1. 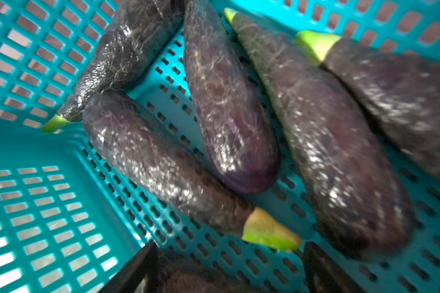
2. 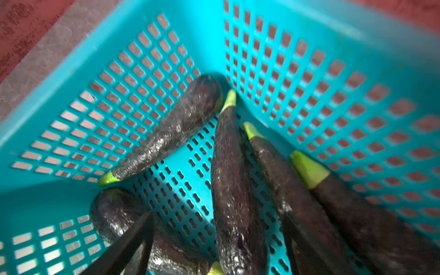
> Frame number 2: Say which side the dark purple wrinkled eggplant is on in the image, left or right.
Right.
